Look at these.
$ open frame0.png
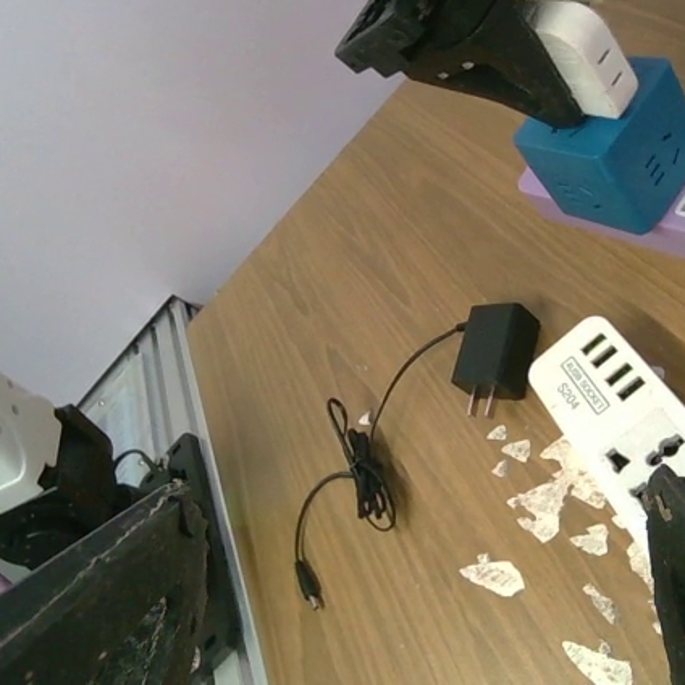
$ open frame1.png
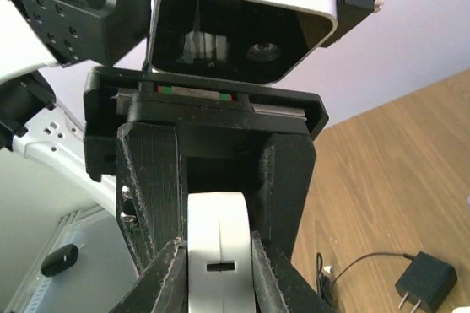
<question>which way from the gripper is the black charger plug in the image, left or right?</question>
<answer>Right.</answer>
